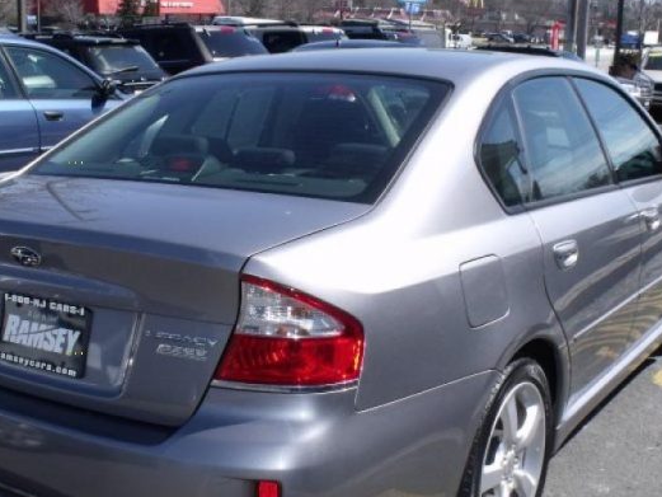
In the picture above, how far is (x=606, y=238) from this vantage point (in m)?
3.98

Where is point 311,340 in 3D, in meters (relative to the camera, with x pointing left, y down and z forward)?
(0.05, 0.23, 2.55)

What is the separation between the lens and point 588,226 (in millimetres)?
3838

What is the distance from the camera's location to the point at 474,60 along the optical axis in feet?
12.6

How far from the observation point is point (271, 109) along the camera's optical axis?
3.69m

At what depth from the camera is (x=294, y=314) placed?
255 centimetres

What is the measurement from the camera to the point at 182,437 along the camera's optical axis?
99.8 inches

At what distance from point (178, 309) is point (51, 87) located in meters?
6.64

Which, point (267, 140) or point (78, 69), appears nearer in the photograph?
point (267, 140)

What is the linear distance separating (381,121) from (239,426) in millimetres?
1317

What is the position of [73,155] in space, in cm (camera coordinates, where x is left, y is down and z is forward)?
(97, -35, 383)

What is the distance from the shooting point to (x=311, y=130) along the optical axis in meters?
3.53

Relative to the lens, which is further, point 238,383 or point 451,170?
point 451,170

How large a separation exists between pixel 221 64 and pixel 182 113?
1.38 feet

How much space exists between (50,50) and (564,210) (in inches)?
242

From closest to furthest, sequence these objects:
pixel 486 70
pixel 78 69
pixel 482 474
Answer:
pixel 482 474 → pixel 486 70 → pixel 78 69

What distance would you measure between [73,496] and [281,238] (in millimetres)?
883

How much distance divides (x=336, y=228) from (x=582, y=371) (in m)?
1.56

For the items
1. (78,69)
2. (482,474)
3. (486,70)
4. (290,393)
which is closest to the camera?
(290,393)

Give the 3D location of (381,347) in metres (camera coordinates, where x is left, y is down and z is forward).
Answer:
(-0.13, 0.26, 2.65)

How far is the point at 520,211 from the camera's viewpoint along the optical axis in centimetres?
344

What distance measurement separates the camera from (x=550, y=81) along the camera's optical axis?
4.10m
